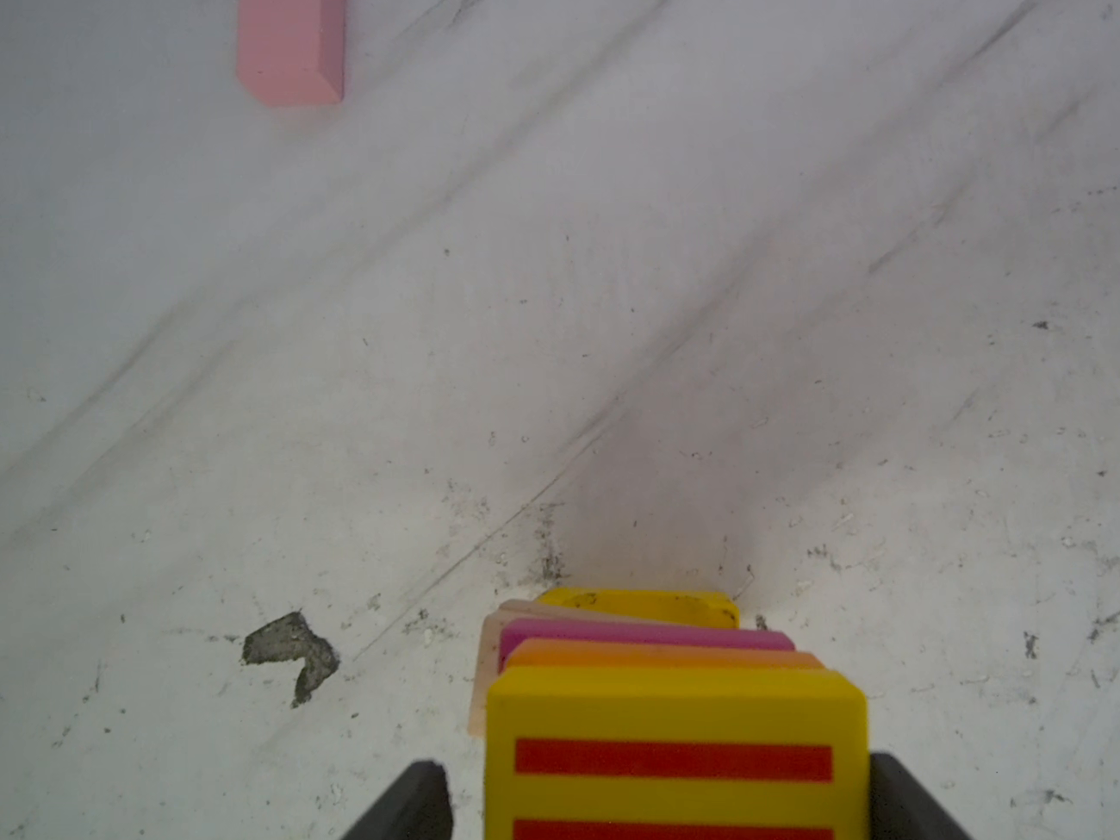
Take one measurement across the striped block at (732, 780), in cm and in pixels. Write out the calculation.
Actual size ≈ 5.5 cm
Opposite edges: (486, 777), (867, 783)
Size in the image = √((867 - 486)² + (783 - 777)²) = 381 px
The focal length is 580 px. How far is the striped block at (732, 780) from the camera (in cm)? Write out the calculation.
Distance from the camera = focal length · actual size / size in the image = 580 · 5.5 / 381 = 8.4 cm
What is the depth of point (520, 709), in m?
0.085
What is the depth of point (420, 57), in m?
0.210
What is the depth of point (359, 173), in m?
0.207
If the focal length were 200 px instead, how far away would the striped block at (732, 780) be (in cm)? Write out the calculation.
Distance from the camera = focal length · actual size / size in the image = 200 · 5.5 / 381 = 2.9 cm
